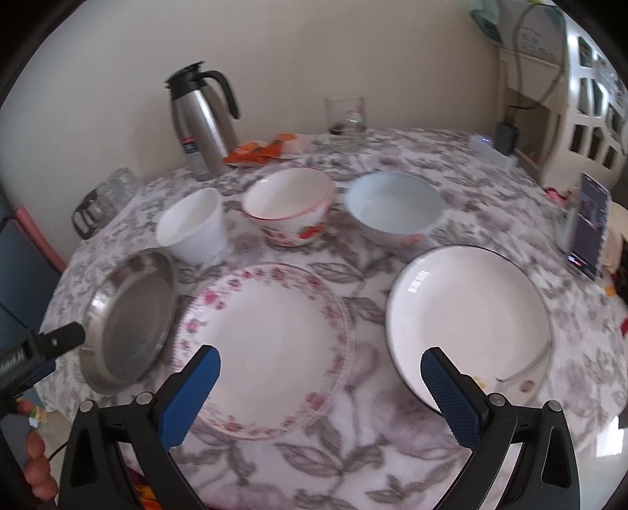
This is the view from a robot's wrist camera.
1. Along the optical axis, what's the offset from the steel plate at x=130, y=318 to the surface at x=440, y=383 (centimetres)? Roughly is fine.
-20 cm
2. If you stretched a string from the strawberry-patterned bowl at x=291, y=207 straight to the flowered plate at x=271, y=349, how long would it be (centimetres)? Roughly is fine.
21 cm
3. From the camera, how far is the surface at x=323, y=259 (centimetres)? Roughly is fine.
28 cm
